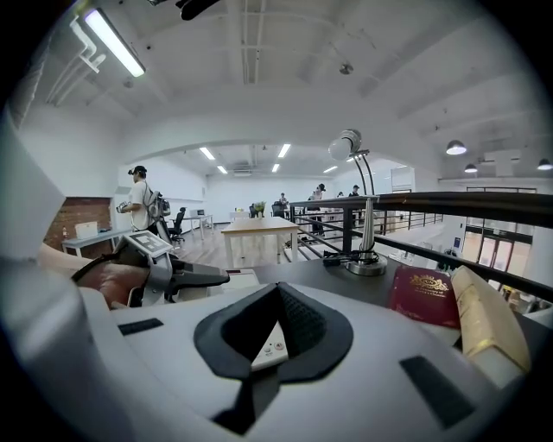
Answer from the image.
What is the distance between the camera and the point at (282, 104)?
2005 mm.
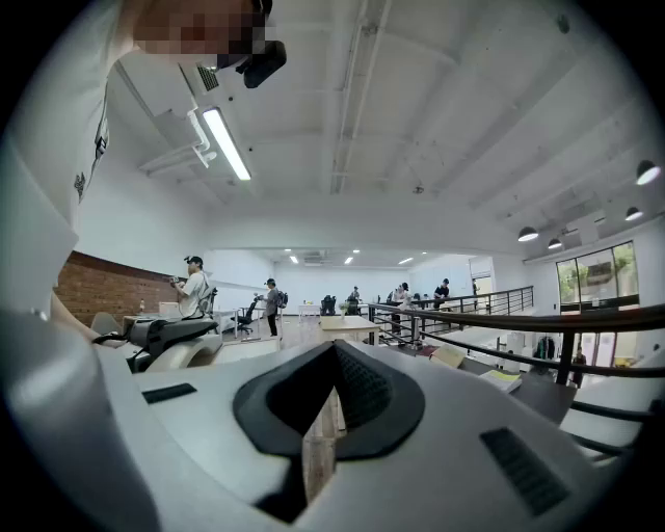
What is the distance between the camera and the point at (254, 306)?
4308 mm.
